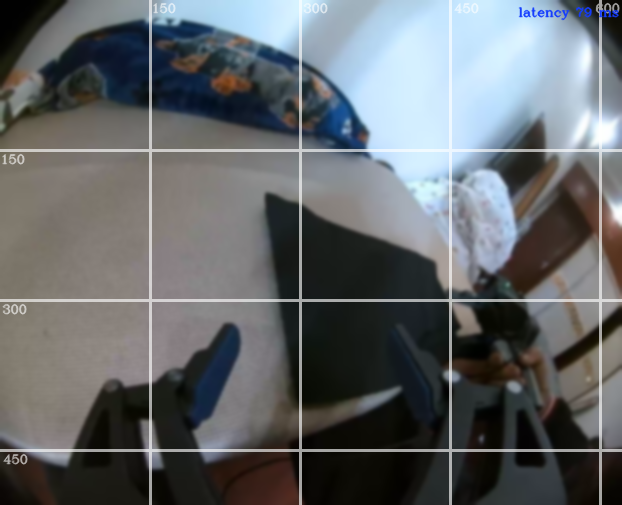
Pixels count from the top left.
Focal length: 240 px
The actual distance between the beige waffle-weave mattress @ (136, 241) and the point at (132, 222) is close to 26 millimetres.
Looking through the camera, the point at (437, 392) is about 64 millimetres away.
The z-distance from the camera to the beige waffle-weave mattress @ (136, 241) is 188 millimetres.
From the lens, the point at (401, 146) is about 853 millimetres away.
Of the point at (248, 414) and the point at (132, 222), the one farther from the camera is the point at (132, 222).
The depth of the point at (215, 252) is 233 millimetres.
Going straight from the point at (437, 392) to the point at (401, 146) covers 1004 millimetres.
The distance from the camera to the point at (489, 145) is 976 millimetres.
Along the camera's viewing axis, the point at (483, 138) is 920 millimetres out.
